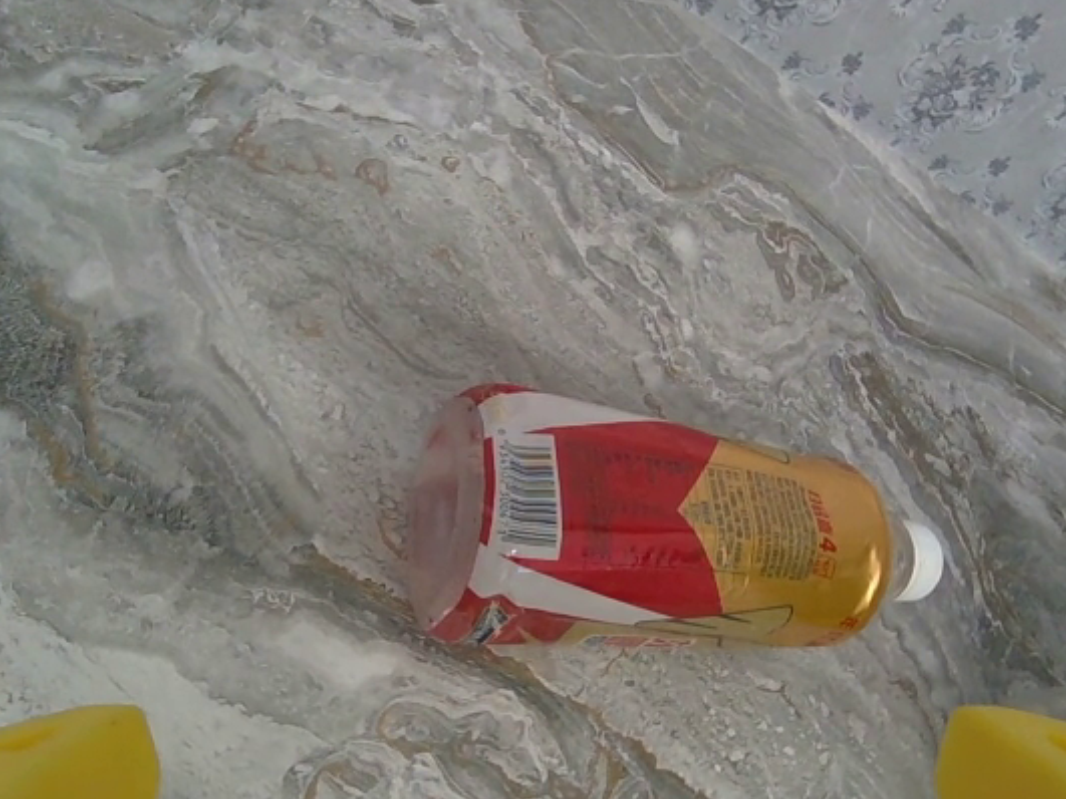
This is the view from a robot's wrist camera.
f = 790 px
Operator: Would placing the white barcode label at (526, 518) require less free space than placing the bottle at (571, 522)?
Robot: Yes
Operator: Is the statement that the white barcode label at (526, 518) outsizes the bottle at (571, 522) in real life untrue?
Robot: Yes
